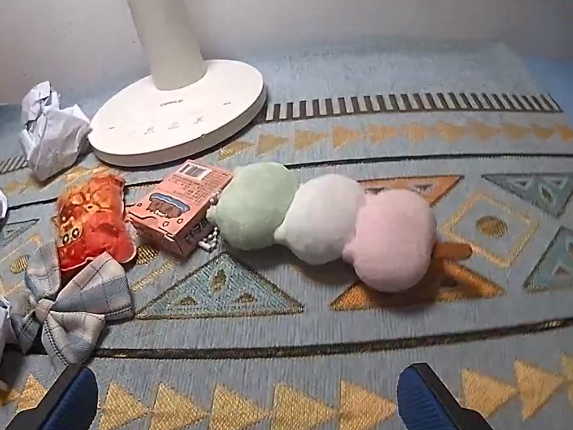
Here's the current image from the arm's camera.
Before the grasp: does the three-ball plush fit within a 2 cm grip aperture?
no

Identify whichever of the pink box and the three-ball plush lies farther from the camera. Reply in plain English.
The pink box is further.

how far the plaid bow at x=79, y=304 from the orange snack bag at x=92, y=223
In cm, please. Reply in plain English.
I'd say 5.3 cm.

